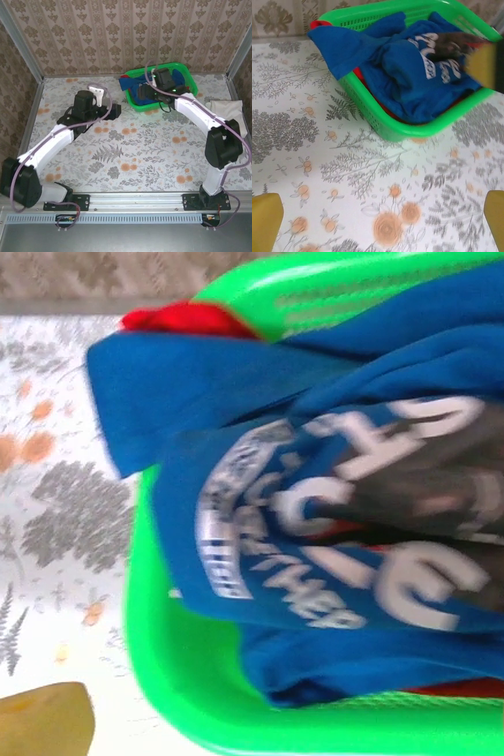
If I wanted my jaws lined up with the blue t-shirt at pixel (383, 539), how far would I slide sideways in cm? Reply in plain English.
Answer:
The sideways correction needed to align the end effector with the blue t-shirt at pixel (383, 539) is 3.1 cm right.
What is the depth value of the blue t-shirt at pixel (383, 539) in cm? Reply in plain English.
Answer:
The blue t-shirt at pixel (383, 539) sits 16.0 cm from the camera.
